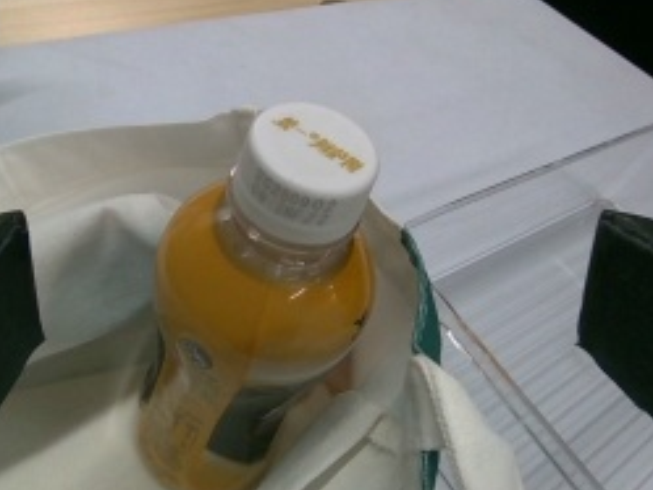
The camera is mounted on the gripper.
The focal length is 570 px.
Operator: Reading the picture downward from its upper edge, which comes last, the bottle at <266, 279> or the white cap at <308, 163>?
Robot: the bottle
Operator: Scanning sideways across the image, starting from which edge, right or left, would the bag at <98, 184> turn up later?
Robot: right
